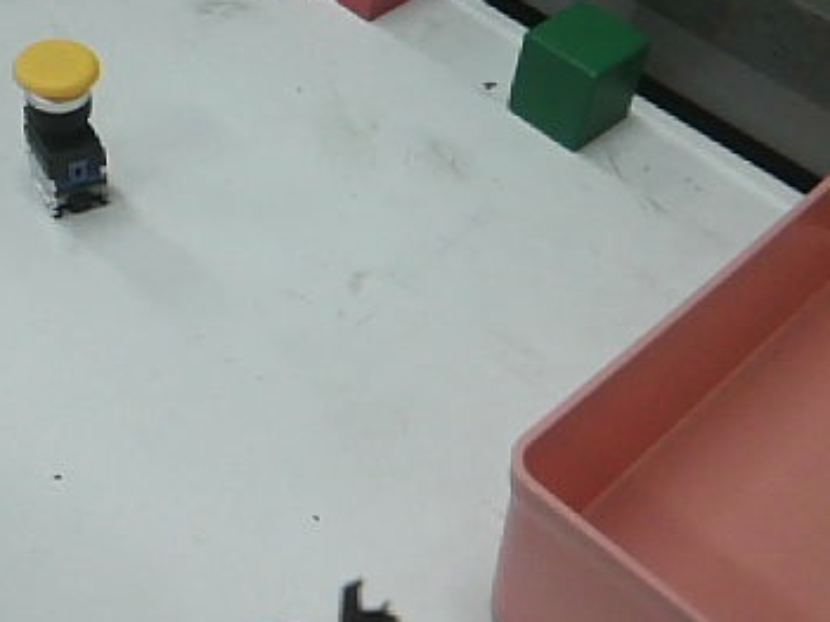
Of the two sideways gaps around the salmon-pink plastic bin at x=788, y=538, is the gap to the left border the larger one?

Yes.

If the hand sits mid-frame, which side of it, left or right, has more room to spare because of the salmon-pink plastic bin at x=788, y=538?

Left.

